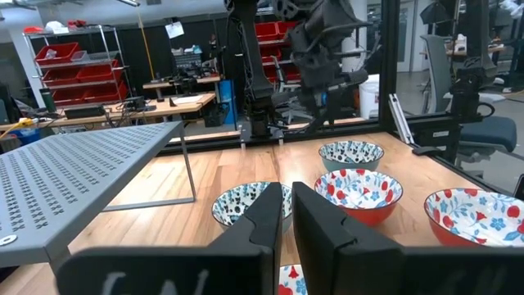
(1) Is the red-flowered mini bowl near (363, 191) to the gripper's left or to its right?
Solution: right
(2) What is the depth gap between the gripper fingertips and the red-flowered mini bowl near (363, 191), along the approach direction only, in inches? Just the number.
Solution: 11.1
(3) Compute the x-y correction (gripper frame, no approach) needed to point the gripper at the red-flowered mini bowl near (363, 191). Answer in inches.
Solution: right by 5.8, down by 6.0
